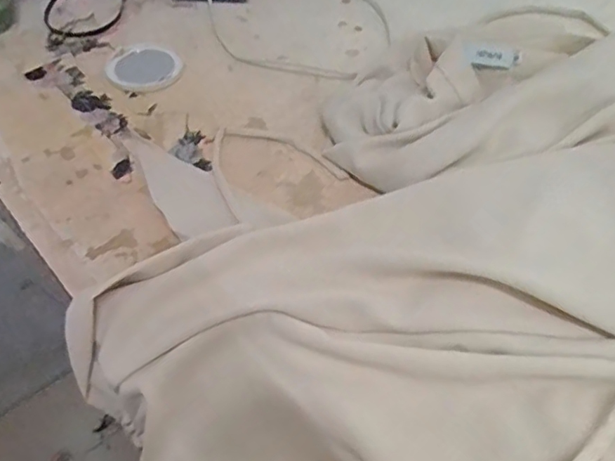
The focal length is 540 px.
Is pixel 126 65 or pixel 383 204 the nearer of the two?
pixel 383 204

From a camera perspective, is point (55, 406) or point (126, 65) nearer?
point (126, 65)

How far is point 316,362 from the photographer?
0.322 m

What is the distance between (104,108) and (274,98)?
6.18 inches

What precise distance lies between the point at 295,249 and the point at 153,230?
0.117 meters

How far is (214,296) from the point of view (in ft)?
1.139

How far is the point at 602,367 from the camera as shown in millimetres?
292

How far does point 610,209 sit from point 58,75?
48.9cm

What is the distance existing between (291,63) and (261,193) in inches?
7.13

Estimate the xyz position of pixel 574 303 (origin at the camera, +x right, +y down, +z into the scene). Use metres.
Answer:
(0.153, 0.042, 0.315)

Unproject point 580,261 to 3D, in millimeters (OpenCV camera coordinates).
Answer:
(162, 19, 327)

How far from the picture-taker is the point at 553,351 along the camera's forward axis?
305mm

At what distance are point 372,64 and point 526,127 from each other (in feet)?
0.569

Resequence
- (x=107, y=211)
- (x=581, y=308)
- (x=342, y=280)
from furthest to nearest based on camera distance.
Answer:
(x=107, y=211), (x=342, y=280), (x=581, y=308)

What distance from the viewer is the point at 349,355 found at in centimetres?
32.3

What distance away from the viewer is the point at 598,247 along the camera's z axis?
329mm

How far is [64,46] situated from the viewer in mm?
556

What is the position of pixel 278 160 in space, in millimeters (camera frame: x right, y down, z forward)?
(-25, -59, 466)

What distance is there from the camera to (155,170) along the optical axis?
449mm

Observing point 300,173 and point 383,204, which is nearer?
point 383,204

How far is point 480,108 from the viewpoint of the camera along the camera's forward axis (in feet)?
1.450

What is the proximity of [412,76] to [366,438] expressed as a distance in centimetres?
33.4

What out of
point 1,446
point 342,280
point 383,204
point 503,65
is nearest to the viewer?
point 342,280
